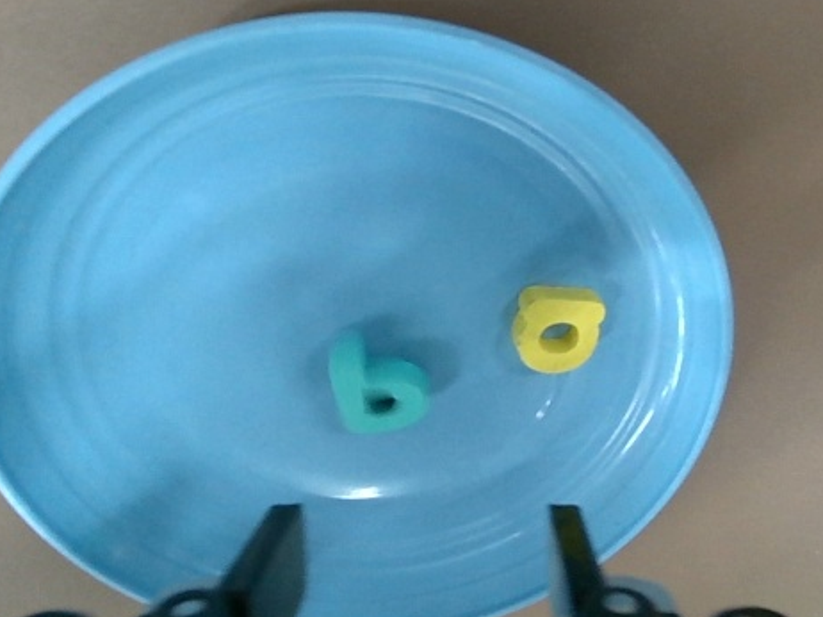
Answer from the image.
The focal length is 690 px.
Is the gripper going to be short of the blue plate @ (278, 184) even after moving 2.7 centimetres in the direction it points? Answer yes or no. Answer: no
Camera frame question: should the TCP go up or down to point at the blue plate? Answer: Camera frame says up.
Is the blue plate positioned to the left or right of the gripper in this frame? Answer: Hmm, left.
